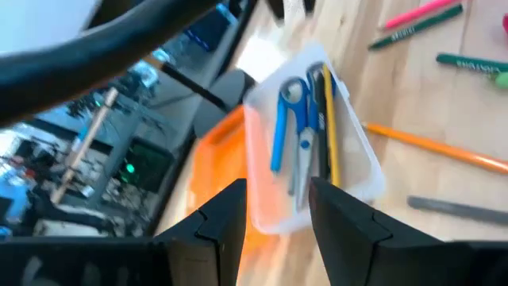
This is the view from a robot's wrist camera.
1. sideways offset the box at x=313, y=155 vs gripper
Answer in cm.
5.4 cm to the right or so.
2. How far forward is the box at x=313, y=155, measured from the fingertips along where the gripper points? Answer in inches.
Roughly 6.8 in.
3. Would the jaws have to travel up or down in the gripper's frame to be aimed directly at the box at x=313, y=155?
It's down.
